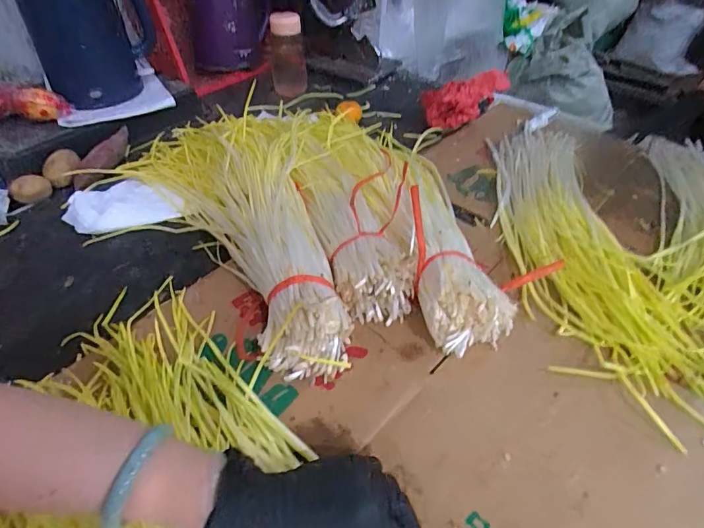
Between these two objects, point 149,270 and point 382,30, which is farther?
point 382,30

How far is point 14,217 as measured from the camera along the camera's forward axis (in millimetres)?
661

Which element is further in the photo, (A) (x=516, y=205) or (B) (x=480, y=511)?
(A) (x=516, y=205)

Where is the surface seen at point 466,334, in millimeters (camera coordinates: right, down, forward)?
(121, 74, 455)

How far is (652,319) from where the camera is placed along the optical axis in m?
0.476

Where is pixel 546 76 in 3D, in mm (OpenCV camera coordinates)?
(564, -542, 1255)

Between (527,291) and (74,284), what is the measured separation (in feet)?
1.919

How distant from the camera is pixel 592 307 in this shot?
0.498m

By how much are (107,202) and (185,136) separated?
188 mm

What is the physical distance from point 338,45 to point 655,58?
6.004 feet

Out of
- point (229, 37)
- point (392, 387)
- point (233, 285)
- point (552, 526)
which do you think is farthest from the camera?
point (229, 37)

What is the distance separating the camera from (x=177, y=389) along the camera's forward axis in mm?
428

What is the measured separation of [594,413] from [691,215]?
38.4 centimetres

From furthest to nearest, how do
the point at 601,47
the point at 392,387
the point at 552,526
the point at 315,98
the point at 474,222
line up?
the point at 601,47, the point at 315,98, the point at 474,222, the point at 392,387, the point at 552,526

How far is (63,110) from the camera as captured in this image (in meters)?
0.781

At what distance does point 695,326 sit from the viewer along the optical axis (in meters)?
0.487

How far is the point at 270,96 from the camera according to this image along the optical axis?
42.31 inches

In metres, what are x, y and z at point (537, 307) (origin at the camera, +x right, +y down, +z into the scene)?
(0.218, 0.052, 0.510)

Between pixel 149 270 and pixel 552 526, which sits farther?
pixel 149 270

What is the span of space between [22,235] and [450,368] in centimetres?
63.9

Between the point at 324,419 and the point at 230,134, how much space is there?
0.455 metres

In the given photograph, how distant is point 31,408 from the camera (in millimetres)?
275

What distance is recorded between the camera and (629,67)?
6.988 feet
